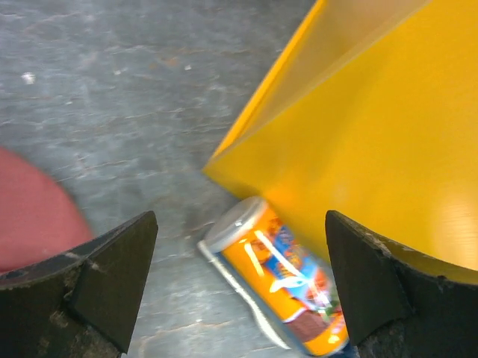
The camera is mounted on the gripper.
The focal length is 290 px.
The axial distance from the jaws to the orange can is 0.5 cm.
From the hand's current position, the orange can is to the right.
